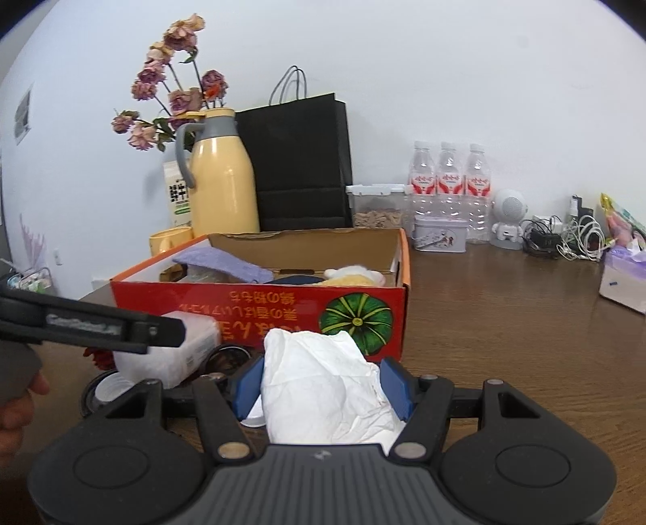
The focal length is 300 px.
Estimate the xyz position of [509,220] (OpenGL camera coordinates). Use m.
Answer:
(0.415, 0.158, -0.565)

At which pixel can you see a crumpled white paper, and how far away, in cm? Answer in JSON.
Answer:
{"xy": [323, 388], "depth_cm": 12.0}

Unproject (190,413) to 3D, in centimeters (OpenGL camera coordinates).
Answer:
(-4.3, -4.0, -8.5)

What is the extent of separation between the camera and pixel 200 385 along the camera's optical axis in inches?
3.43

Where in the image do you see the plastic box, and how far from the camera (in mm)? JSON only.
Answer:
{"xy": [170, 355], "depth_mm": 201}

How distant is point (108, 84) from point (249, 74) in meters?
0.691

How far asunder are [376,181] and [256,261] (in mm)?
366

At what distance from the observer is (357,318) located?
235 millimetres

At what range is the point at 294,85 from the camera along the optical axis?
62.2cm

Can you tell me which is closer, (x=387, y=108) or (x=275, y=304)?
(x=275, y=304)

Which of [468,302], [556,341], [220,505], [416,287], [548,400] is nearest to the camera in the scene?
[220,505]

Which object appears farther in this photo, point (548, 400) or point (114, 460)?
point (548, 400)

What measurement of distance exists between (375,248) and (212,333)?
277mm

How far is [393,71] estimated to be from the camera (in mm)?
552

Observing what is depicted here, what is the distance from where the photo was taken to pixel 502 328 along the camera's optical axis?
28.3 cm

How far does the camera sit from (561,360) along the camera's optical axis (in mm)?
215

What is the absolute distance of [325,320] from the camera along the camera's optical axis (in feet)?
0.793

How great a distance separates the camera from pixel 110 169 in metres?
0.868

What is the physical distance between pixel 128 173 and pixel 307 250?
2.808ft
